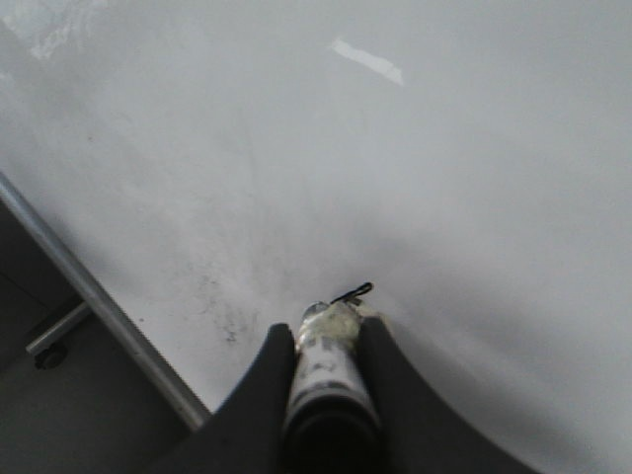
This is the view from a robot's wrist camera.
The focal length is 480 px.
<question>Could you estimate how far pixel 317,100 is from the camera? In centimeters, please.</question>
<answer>About 20.4 cm.</answer>
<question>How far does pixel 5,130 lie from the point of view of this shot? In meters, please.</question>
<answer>It's 0.396 m away.</answer>
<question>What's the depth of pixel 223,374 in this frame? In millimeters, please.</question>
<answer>269 mm or so.</answer>
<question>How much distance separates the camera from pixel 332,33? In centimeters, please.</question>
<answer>About 19.5 cm.</answer>
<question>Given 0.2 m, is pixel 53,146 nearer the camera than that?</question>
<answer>no</answer>
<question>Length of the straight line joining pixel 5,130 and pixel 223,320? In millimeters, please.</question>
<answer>Close to 275 mm.</answer>
